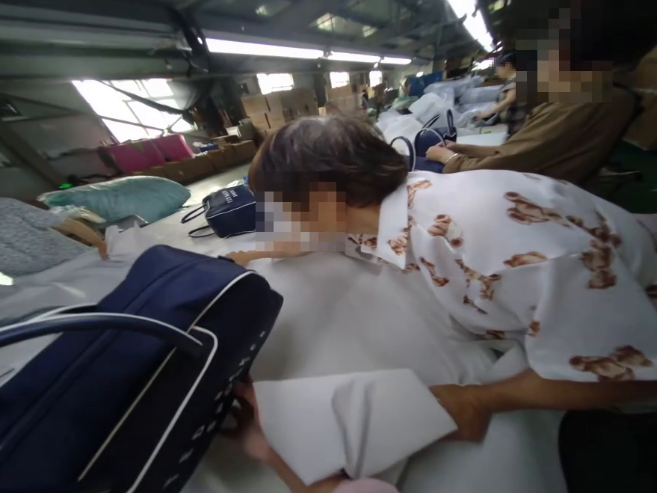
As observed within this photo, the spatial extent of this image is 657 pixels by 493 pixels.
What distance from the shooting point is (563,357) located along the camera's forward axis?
0.28 m

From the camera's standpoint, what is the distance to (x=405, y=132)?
166.2 cm

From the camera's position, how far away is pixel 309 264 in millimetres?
834

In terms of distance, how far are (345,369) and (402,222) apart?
1.474ft

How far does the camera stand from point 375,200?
1.104 feet

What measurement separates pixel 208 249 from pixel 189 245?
0.508 ft

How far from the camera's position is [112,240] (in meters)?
1.03

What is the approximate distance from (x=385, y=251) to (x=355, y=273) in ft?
1.34

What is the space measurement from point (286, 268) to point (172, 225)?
0.91 m

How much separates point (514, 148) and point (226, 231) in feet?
3.61

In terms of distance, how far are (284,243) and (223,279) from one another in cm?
50.1

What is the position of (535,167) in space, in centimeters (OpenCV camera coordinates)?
(55.6, -28.5, 69.4)

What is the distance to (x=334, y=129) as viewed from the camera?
29.4 centimetres

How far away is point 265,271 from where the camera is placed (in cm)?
82.5

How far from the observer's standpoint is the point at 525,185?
0.868 ft

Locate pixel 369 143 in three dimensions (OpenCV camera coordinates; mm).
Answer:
(49, -169, 293)

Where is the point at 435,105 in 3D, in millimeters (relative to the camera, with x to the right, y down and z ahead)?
(985, -1740, 2270)

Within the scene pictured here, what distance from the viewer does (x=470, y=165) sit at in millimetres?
772
